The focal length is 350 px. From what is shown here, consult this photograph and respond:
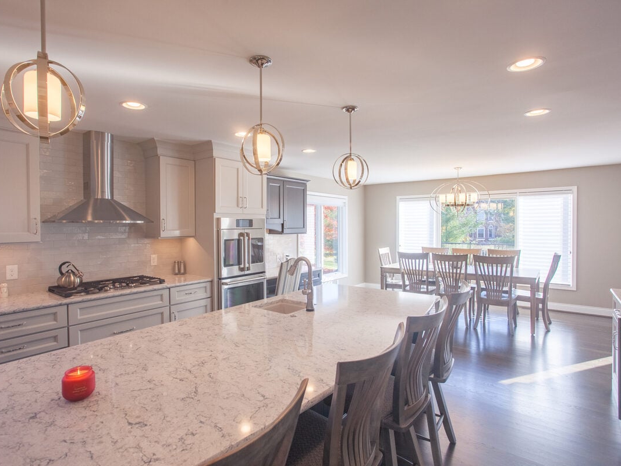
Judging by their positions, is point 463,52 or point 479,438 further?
point 479,438

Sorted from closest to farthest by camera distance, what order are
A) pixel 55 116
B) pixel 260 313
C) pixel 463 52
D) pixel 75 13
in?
pixel 55 116
pixel 75 13
pixel 463 52
pixel 260 313

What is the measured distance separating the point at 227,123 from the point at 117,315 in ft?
6.38

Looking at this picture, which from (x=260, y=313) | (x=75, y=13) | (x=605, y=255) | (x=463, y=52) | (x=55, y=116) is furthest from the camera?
(x=605, y=255)

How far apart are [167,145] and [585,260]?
6.34 meters

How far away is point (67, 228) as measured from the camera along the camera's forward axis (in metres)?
3.22

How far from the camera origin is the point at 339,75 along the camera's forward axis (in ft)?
6.94

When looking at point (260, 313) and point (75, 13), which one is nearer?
point (75, 13)

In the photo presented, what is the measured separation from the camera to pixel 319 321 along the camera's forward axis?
2.12 meters

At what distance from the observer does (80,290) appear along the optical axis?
2898mm

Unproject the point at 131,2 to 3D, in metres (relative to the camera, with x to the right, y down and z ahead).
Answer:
(-0.73, -0.93, 1.39)

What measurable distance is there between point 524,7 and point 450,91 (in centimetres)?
93

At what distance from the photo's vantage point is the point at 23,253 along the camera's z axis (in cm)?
297

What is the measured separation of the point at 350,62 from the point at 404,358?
1.58m

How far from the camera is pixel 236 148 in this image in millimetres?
3999

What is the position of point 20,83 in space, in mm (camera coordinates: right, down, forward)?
(-1830, -943, 2163)

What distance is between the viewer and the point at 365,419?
1234 mm

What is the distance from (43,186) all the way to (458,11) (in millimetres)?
3440

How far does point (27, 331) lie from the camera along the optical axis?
251cm

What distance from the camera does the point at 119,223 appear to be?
363 centimetres

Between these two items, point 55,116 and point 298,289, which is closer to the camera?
point 55,116

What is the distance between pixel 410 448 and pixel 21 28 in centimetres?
293

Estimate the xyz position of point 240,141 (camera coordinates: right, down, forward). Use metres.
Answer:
(-0.77, -1.00, 3.80)
